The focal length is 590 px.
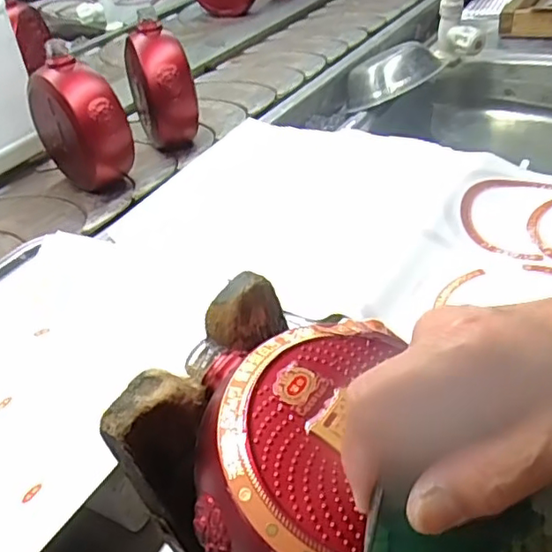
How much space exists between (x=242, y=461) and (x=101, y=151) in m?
0.483

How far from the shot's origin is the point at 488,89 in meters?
0.958

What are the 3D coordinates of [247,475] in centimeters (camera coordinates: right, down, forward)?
(-1.1, 7.9, 23.3)

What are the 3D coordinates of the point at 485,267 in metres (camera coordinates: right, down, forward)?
(0.183, -0.007, 0.517)

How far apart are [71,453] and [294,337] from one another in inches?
6.37

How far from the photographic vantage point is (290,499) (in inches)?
9.05

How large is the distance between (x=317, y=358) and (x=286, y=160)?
0.522 meters

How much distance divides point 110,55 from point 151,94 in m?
0.473

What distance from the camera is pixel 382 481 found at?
0.204m

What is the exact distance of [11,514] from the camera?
12.80 inches

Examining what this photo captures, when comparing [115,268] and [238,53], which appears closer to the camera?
[115,268]

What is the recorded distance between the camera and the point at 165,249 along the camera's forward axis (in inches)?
25.33

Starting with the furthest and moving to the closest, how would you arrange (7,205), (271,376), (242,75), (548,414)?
(242,75)
(7,205)
(271,376)
(548,414)

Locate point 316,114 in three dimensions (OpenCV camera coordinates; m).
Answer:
(0.058, -0.235, 0.856)

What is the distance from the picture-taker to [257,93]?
89.1cm

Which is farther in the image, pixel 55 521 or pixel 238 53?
pixel 238 53

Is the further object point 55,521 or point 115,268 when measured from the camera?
point 115,268

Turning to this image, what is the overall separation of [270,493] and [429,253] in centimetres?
35.6

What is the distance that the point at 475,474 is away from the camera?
193mm

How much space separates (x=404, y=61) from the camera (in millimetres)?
820

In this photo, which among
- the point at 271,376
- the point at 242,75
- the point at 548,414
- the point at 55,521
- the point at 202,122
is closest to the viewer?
the point at 548,414

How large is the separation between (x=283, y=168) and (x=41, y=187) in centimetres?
30.1

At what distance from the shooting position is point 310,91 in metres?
0.852
